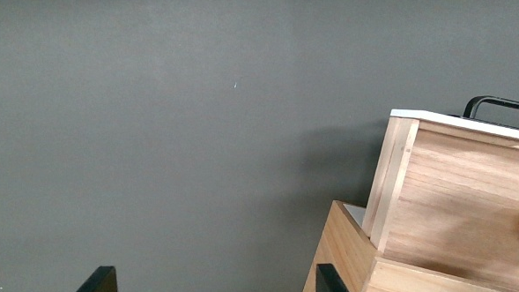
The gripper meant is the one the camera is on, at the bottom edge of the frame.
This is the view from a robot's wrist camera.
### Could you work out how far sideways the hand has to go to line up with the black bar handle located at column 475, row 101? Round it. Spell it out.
right by twenty-nine centimetres

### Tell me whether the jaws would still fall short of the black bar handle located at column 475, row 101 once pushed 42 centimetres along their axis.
no

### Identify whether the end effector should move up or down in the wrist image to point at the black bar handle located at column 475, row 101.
up

